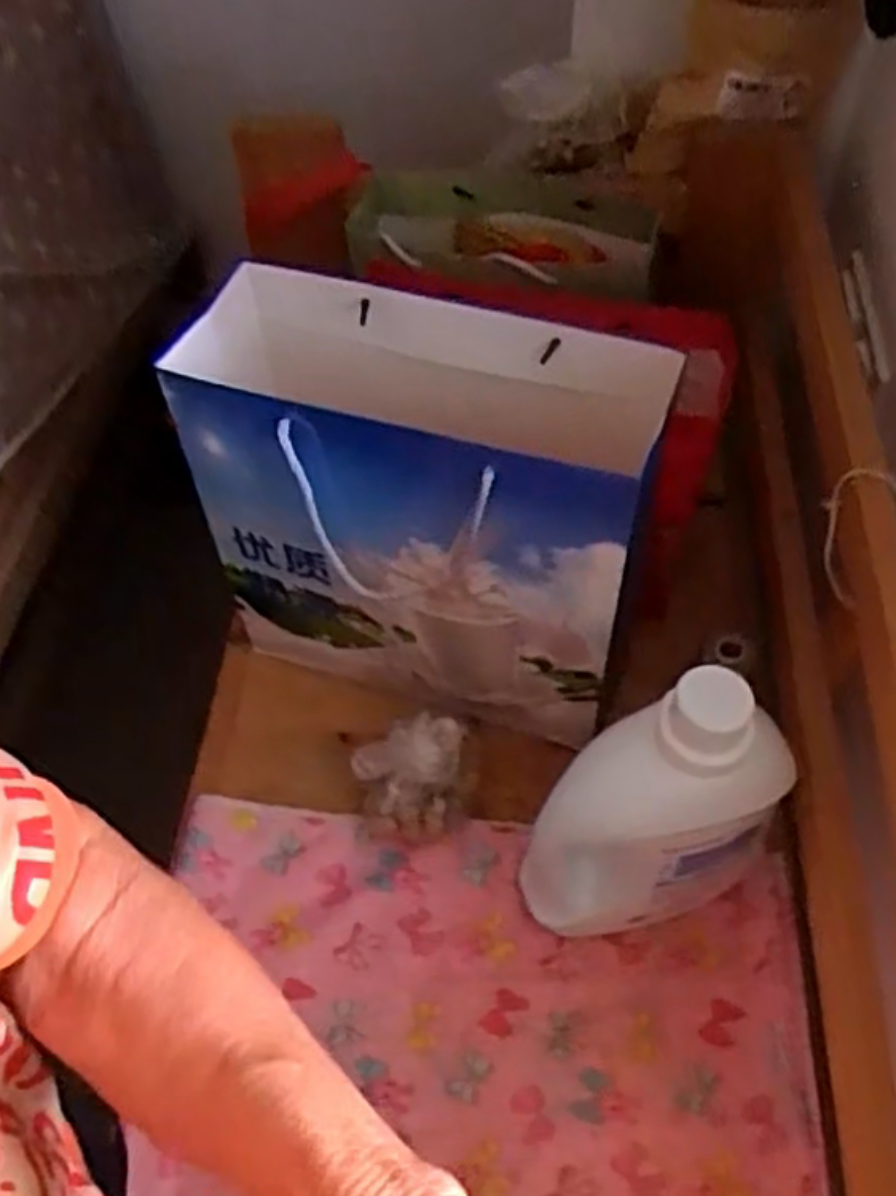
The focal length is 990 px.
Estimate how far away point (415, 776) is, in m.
0.745
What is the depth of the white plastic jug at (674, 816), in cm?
67.1
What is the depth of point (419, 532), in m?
0.701
